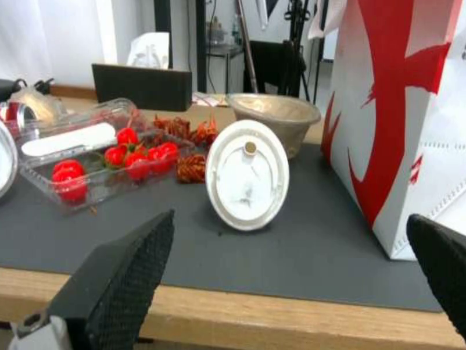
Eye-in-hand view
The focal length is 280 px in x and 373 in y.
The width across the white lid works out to 91mm.
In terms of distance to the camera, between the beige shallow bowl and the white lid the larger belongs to the beige shallow bowl.
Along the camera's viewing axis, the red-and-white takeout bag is 250mm out.
